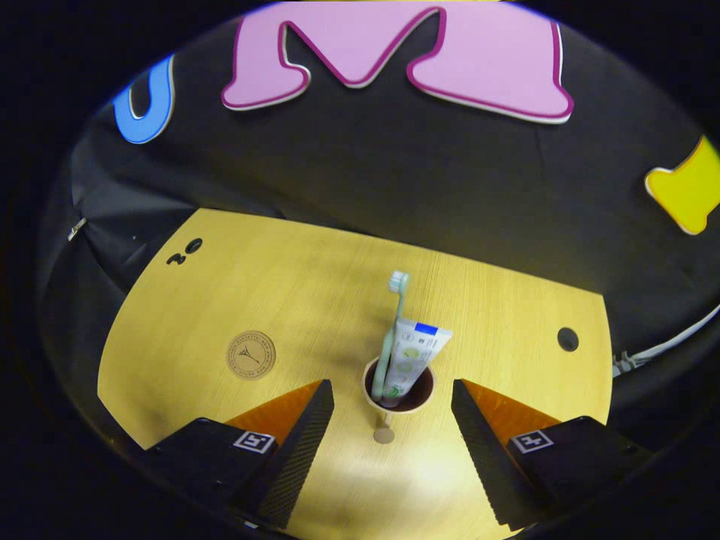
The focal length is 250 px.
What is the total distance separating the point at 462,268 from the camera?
0.432 metres

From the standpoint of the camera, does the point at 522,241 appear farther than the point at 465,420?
Yes

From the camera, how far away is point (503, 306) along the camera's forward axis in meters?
0.371

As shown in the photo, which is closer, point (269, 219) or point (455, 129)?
point (455, 129)

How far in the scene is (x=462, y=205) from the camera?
0.306 m

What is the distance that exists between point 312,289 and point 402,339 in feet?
0.833

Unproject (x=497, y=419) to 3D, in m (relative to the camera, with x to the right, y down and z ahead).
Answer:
(0.061, 0.079, 0.077)

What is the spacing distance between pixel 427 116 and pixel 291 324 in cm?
37.9

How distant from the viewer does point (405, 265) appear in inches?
17.49

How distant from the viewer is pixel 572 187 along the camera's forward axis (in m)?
0.191

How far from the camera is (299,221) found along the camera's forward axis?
1.726ft

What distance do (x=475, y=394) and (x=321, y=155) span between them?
0.333 m

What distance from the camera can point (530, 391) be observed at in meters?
0.261

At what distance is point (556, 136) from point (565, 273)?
0.333 metres

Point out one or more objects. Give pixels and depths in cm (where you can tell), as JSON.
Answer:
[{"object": "pale green toothbrush", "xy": [394, 322]}, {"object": "white toothpaste tube", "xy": [415, 354], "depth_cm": 20.1}]

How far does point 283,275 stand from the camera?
44.3 centimetres

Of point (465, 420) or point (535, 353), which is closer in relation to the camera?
point (465, 420)

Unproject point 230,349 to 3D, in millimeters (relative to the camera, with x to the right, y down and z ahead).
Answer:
(-224, 147, 345)
